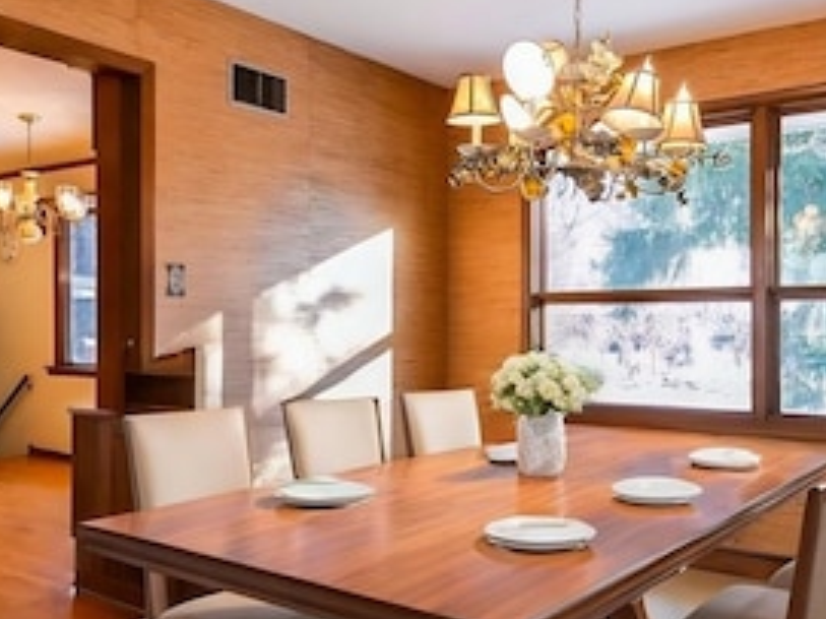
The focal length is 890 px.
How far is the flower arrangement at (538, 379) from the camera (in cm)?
276.2
